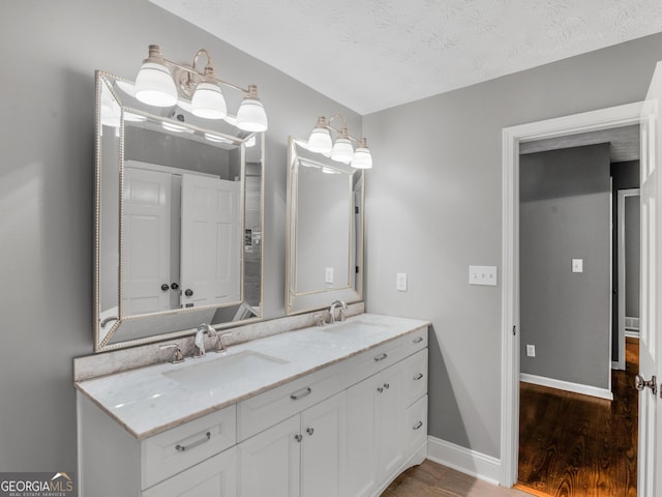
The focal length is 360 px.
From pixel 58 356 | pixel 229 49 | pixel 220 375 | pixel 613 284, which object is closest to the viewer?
pixel 58 356

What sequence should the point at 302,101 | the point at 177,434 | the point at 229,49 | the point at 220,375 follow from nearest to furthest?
the point at 177,434, the point at 220,375, the point at 229,49, the point at 302,101

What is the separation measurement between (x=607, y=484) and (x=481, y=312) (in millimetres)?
1180

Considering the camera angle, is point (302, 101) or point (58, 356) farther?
point (302, 101)

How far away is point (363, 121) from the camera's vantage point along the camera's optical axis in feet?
9.15

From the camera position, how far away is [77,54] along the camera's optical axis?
1.34 metres

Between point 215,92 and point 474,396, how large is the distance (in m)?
2.21

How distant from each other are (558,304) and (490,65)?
2510 millimetres

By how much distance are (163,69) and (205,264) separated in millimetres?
831

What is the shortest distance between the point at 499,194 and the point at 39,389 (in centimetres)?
235

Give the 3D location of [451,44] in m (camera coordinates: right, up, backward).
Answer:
(0.61, 1.04, -1.84)

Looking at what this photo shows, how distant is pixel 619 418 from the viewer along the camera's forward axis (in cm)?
288

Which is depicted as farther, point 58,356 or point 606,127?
point 606,127

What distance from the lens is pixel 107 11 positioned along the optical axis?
1.41 m

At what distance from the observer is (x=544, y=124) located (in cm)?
202

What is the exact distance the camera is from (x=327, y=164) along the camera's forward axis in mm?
2412

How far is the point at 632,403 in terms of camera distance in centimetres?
318

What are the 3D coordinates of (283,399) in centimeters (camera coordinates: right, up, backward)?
(-18, -57, -136)

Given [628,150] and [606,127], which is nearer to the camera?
[606,127]

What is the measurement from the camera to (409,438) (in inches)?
85.9

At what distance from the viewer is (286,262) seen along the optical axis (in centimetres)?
214

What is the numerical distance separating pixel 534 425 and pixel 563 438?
0.23 m

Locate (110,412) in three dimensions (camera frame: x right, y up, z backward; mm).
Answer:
(-650, -482, -1067)
